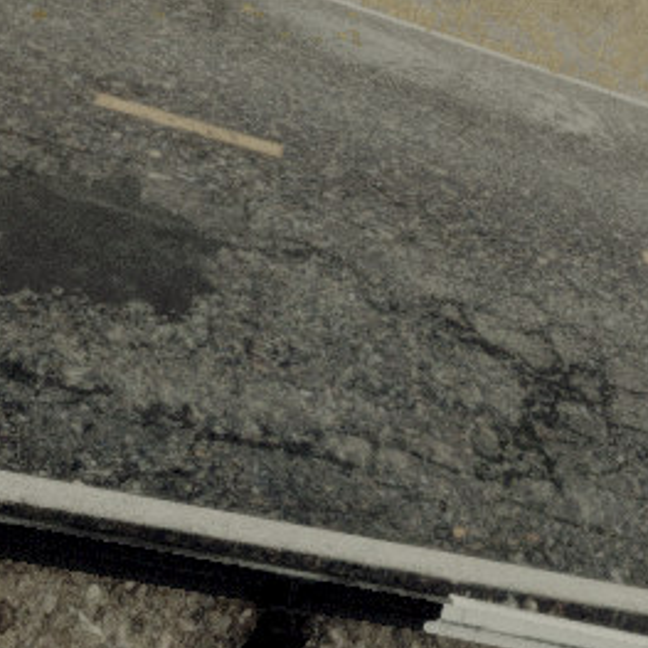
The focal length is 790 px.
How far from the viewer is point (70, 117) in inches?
247

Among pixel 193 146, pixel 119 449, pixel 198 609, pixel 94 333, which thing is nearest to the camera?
pixel 198 609

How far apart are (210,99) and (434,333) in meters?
2.91

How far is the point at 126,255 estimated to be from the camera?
5411 mm

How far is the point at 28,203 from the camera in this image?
5440 mm

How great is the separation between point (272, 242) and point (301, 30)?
143 inches

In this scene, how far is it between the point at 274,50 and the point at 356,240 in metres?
2.77

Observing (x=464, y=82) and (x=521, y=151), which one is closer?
(x=521, y=151)

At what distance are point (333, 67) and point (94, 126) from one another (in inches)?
116

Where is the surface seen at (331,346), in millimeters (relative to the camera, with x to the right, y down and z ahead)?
(38, 185, 5459)

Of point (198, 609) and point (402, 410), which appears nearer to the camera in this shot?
point (198, 609)

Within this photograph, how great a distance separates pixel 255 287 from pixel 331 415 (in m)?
1.14

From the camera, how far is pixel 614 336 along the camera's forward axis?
6.62 m

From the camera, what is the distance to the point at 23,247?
5149 millimetres

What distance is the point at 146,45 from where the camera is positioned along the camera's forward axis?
7.42 metres

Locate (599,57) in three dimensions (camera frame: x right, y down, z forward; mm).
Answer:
(3668, -3434, 11654)

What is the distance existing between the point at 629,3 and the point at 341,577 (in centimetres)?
1334

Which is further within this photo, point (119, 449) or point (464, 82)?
point (464, 82)

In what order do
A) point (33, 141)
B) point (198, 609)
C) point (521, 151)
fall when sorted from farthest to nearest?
point (521, 151) → point (33, 141) → point (198, 609)

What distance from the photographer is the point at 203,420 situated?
4.67 m

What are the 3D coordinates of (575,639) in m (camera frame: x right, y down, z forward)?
(1.28, 1.62, 3.88)

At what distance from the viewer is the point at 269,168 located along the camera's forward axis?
262 inches

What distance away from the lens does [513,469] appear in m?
5.23
